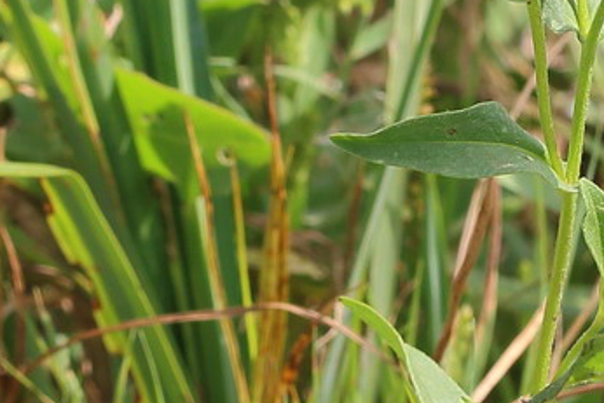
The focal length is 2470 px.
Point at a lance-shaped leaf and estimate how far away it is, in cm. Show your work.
Position in the image: (454, 143)
Edges: (334, 140), (545, 149)
Size in the image = sqrt((545 - 334)**2 + (149 - 140)**2) = 211 px
Actual size ~ 3.2 cm
Distance = focal length * actual size / size in the image = 2470 * 3.2 / 211 = 37.5 cm
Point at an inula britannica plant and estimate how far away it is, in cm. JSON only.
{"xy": [486, 140], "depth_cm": 38.0}
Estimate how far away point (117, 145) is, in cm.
54.5
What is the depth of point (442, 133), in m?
0.377
